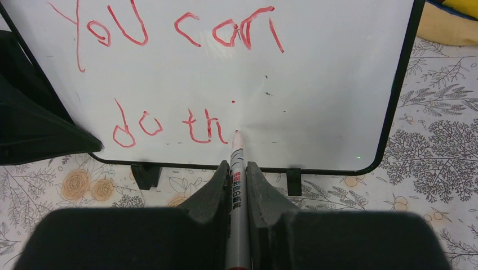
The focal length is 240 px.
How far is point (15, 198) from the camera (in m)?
0.306
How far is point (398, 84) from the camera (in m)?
0.170
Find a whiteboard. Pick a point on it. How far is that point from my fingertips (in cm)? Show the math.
Where the fingertips would meet: pixel (240, 167), depth ≈ 14.9 cm
Whiteboard: pixel (321, 84), depth ≈ 18.0 cm
Forward = object depth - fingertip depth = 18.0 - 14.9 = 3.1 cm
Right of the fingertips ≈ 6.0 cm
Down from the fingertips ≈ -5.8 cm
Distance = sqrt(forward^2 + right^2 + down^2) = sqrt(3.1^2 + 6.0^2 + (-5.8)^2) = 8.9 cm
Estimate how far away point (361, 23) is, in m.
0.153
